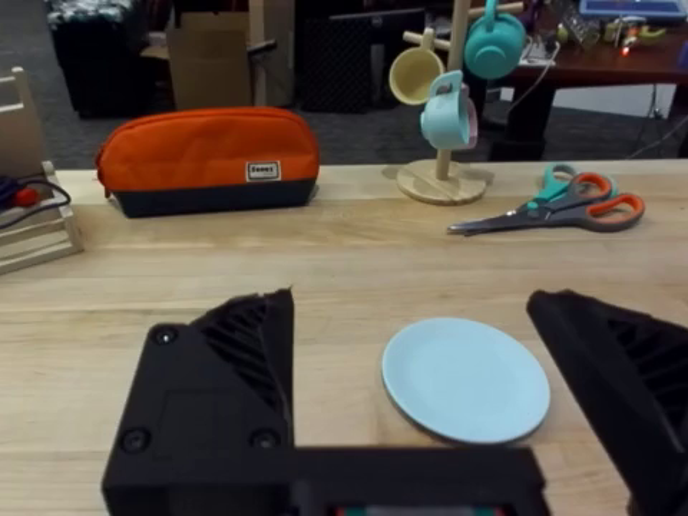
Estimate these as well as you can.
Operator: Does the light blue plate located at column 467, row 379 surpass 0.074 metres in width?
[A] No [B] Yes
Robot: [B]
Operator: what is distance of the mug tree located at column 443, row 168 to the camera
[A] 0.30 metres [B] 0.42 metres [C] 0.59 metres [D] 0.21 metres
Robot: [C]
